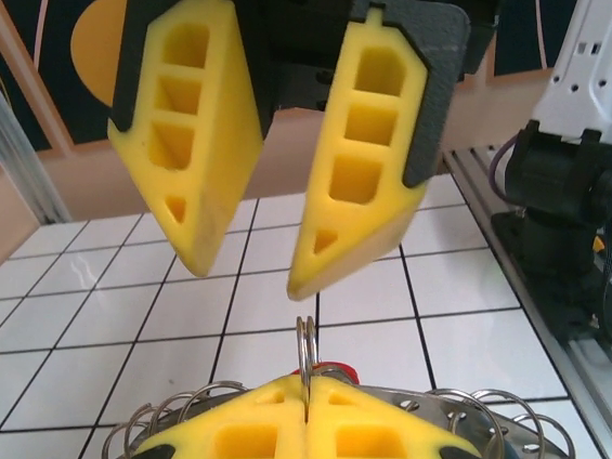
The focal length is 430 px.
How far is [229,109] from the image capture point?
10.8 cm

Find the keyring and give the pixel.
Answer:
[306,349]

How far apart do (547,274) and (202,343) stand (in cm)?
35.5

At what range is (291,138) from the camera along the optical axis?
72.0 centimetres

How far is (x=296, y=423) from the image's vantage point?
7.0cm

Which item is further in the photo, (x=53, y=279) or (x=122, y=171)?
(x=122, y=171)

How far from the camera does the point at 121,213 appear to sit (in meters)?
0.810

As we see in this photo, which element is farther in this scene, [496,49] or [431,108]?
[496,49]

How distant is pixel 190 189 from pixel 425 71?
5.9 cm

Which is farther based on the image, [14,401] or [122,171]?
[122,171]

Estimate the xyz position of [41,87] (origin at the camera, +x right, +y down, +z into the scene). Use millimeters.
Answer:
(-431, -232, 694)

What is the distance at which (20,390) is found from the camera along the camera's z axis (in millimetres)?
426

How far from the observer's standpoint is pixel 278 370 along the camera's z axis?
395mm

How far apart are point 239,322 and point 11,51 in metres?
0.582

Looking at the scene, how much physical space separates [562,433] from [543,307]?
131 mm

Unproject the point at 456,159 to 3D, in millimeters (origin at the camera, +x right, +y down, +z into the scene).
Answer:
(241, -112, 691)

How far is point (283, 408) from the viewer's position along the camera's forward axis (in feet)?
0.245

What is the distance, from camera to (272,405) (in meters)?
0.076
